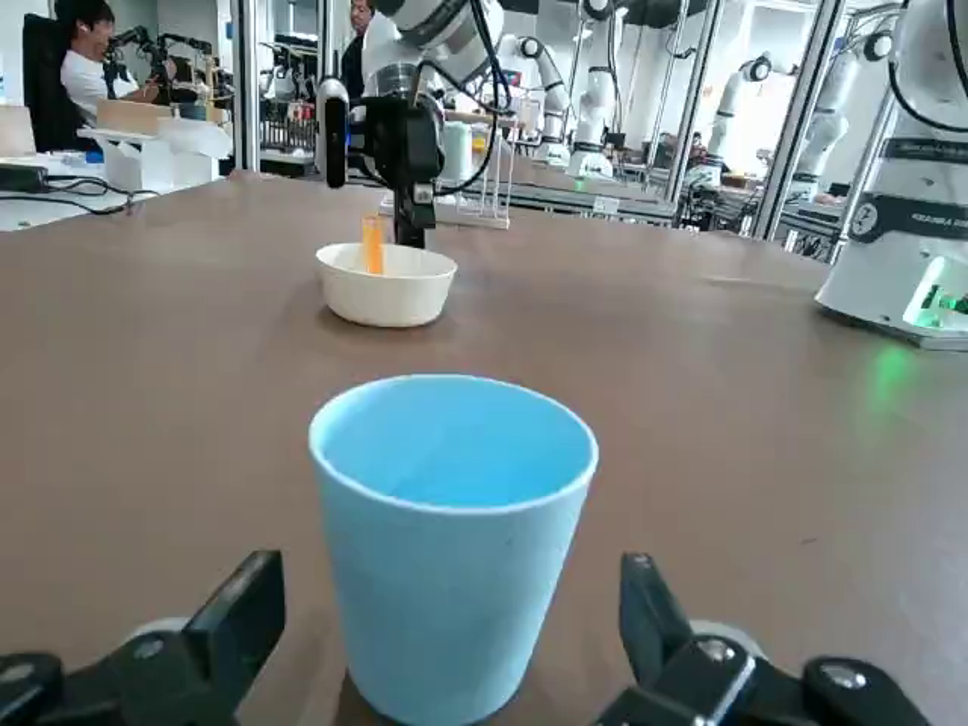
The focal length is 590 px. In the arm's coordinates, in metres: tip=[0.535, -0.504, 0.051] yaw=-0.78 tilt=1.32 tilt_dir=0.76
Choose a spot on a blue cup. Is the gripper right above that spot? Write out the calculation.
Blue cup: at (454, 561)
Going straight down, the gripper lands at: (439, 706)
Gap right in the picture ≈ -0.001 m
Gap up in the picture ≈ -0.018 m, after correcting for the viewing angle (in raw pixels, the point is above the landing spot)
Picture right, in the arm's axes = (cos(yaw), sin(yaw)) = (cos(-0.78), sin(-0.78)) = (0.711, -0.703)
Picture up, in the arm's axes = (-sin(yaw), cos(yaw)) = (0.703, 0.711)
Move = gap right × picture right + gap up × picture up = -0.001 × (0.711, -0.703) + (-0.018) × (0.703, 0.711) = (-0.013, -0.012) m
Target = tip + move = (0.535, -0.504) + (-0.013, -0.012) = (0.522, -0.516) m
Distance to move = √((-0.013)² + (-0.012)²) = 0.018 m
Lined up (within 0.02 m)? 0.018 < 0.02, so yes
